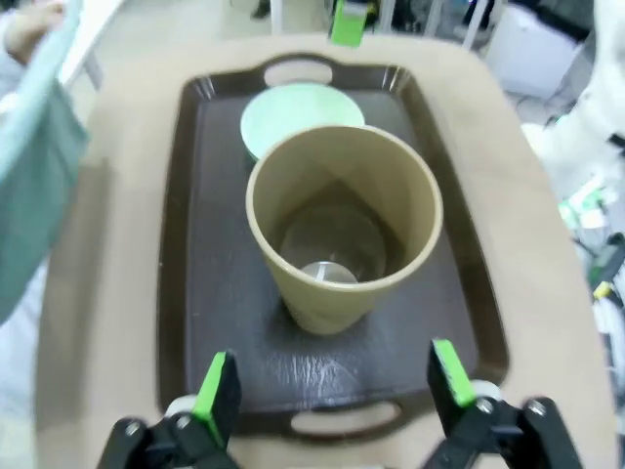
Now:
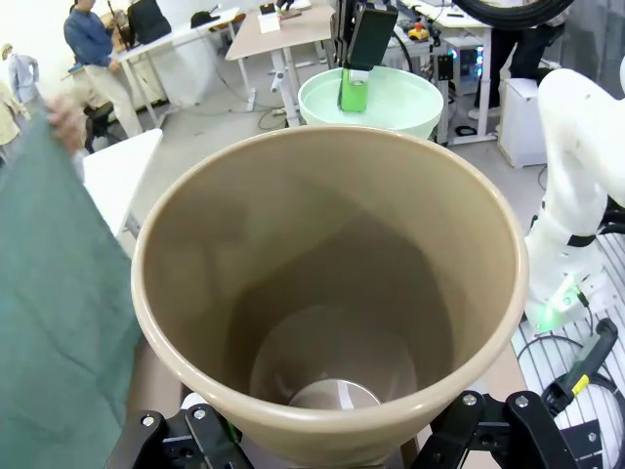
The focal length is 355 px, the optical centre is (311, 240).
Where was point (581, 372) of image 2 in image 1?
[600, 278]
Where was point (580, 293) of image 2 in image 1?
[601, 200]
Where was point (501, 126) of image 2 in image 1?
[487, 48]
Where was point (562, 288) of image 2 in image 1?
[584, 190]
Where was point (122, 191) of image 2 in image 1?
[89, 22]
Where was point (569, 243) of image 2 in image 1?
[609, 141]
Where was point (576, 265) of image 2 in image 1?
[604, 168]
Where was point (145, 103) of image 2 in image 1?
out of view
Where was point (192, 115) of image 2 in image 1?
out of view
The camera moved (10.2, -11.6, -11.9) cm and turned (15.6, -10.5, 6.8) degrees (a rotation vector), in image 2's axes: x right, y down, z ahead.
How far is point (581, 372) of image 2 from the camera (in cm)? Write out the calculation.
In image 1: (600, 278)
Lens distortion: too large to triangulate
Estimated depth: about 43.1 cm
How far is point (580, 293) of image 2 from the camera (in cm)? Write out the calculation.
In image 1: (601, 200)
Lens distortion: too large to triangulate
Estimated depth: about 51.2 cm
